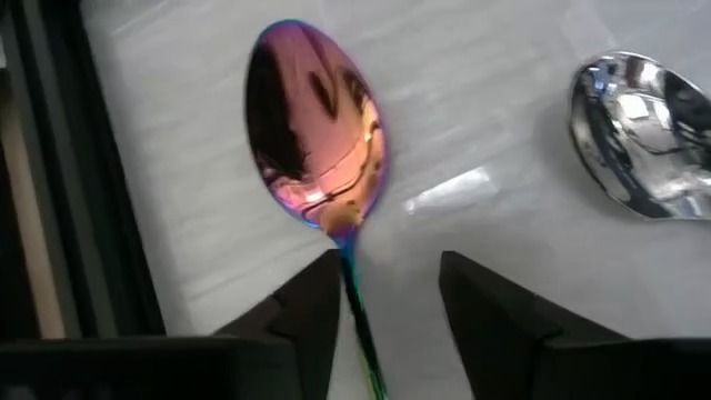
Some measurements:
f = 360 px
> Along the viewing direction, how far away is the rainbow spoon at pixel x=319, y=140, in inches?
Estimated at 4.0 inches.
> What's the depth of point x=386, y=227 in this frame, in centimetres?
Around 10.5 centimetres.
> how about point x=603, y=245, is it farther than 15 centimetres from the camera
nope
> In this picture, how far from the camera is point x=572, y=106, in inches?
Estimated at 3.4 inches.
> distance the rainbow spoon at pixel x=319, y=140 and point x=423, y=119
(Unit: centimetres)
That's roughly 3.0 centimetres.
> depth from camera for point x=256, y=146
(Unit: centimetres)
The camera is 10.5 centimetres from point x=256, y=146.
